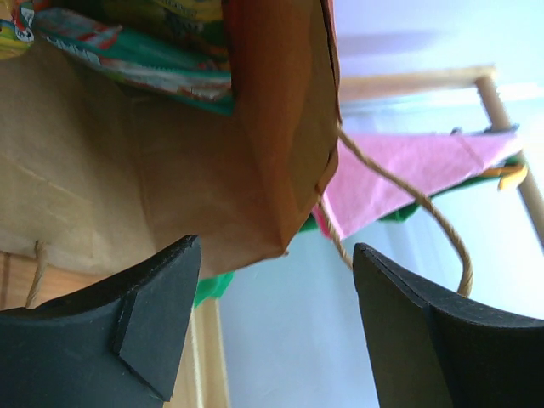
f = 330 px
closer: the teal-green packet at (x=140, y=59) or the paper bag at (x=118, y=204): the teal-green packet
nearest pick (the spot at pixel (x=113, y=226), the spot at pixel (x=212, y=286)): the spot at pixel (x=113, y=226)
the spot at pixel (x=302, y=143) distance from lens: 207 millimetres
